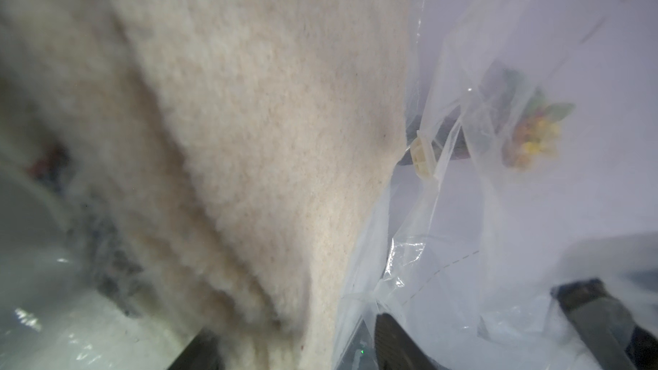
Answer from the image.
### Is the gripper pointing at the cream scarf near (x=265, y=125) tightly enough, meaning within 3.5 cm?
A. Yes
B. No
B

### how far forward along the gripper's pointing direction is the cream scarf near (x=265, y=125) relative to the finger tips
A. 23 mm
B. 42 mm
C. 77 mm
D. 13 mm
A

